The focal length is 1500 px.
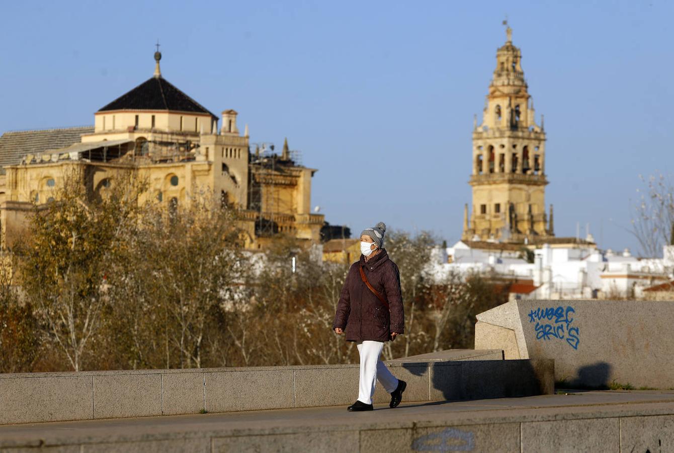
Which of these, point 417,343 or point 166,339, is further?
point 417,343

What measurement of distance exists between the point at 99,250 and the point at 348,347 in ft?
49.0

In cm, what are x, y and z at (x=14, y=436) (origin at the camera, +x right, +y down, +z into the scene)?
(-255, 166, 1184)

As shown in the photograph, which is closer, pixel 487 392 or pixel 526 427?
pixel 526 427

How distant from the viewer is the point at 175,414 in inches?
644

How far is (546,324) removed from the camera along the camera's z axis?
19.4 metres

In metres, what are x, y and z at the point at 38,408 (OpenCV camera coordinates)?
(-3.13, 1.91, 15.69)

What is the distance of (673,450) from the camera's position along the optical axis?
1369 cm

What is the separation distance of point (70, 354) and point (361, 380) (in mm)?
39816

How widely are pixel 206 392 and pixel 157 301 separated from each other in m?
43.9

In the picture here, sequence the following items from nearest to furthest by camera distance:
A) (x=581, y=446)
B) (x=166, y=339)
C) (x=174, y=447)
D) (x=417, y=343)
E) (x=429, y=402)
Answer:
(x=174, y=447), (x=581, y=446), (x=429, y=402), (x=166, y=339), (x=417, y=343)

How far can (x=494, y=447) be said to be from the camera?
41.8 feet

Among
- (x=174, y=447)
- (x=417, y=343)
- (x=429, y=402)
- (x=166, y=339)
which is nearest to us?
(x=174, y=447)

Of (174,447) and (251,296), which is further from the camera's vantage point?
(251,296)

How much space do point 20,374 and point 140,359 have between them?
4045 cm

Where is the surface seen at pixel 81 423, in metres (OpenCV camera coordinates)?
(-2.64, 2.03, 15.47)

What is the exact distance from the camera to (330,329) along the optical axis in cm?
7106

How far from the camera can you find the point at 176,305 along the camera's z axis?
6038cm

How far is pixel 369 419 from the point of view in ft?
42.4

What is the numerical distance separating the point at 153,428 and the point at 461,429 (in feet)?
8.69

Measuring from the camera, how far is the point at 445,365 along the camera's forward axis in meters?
17.5

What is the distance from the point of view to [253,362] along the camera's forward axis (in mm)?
65688

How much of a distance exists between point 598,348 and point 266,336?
50715 millimetres
